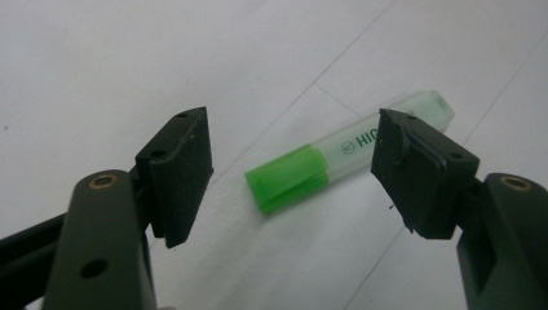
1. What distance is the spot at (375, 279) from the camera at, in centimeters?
Roughly 13.7cm.
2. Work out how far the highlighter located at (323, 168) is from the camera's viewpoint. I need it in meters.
Roughly 0.146m from the viewpoint.
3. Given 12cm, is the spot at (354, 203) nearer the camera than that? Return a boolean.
false
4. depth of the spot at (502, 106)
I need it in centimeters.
It's roughly 16.7cm from the lens.
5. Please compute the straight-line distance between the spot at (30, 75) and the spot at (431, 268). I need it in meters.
Somewhere around 0.274m.
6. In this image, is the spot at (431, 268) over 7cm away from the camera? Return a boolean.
true
